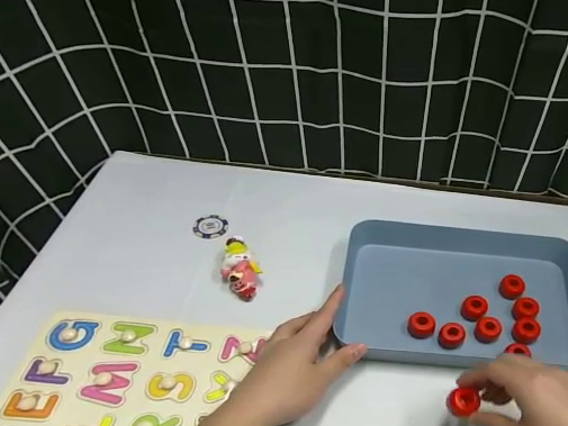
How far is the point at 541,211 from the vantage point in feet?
2.175

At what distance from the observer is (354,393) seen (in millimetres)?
505

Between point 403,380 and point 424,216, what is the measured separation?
0.247 metres

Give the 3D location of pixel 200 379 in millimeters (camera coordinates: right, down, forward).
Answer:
(-77, 175, 528)

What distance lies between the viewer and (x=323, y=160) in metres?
0.736

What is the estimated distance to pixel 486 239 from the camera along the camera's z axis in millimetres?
619

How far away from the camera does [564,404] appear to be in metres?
0.330

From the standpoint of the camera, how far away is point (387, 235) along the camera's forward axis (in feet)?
2.080

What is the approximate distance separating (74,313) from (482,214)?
0.475 m

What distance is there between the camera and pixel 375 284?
59.2 centimetres

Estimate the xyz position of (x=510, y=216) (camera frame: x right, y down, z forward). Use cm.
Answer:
(29.0, 0.2, 65.6)

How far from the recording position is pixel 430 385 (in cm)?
50.2

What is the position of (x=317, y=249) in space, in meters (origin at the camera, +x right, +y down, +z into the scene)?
(0.039, 0.048, 0.648)

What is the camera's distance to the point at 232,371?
529mm
